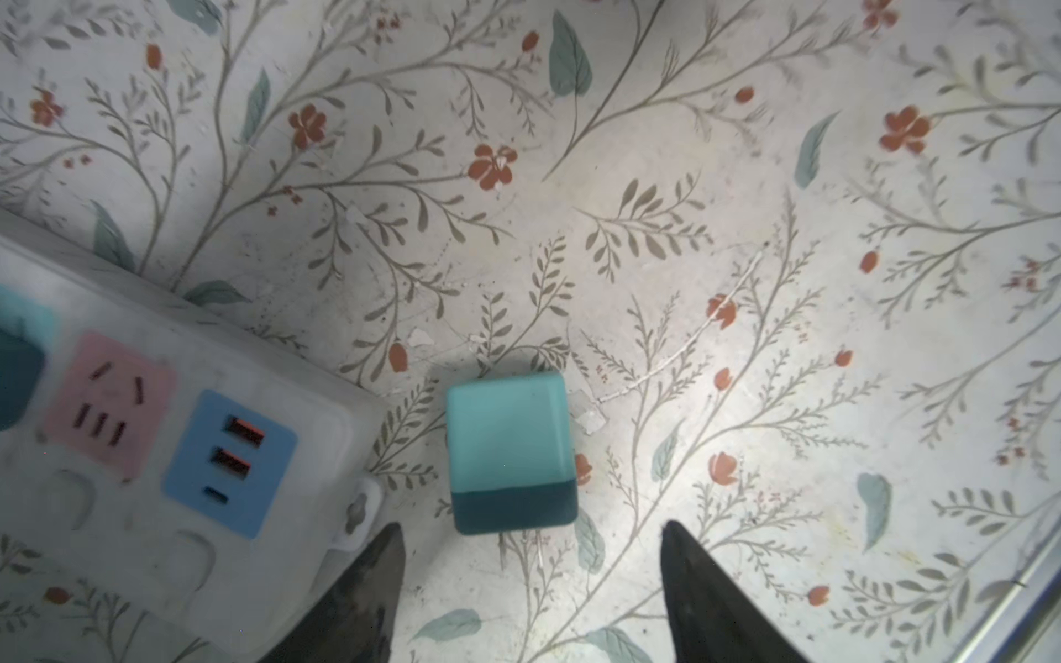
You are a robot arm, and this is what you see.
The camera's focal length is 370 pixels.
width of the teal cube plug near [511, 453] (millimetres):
40
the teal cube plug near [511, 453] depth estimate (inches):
5
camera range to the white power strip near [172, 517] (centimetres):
12
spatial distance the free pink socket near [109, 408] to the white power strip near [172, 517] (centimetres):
4
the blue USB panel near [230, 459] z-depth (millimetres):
116
